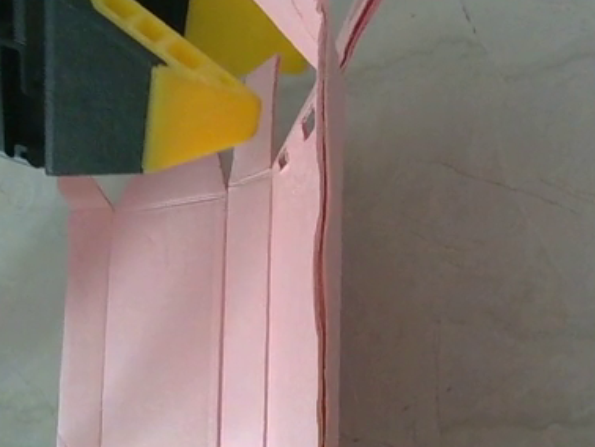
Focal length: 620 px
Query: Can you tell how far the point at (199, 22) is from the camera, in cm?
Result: It's about 26.8 centimetres away.
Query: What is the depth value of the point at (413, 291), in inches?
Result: Maybe 10.0 inches.
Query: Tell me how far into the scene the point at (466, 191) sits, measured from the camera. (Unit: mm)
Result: It's about 256 millimetres away.
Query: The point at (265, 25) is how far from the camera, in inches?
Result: I'd estimate 10.4 inches.
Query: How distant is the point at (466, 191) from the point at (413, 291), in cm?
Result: It's about 4.7 centimetres.
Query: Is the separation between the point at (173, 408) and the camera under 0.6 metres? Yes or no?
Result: Yes
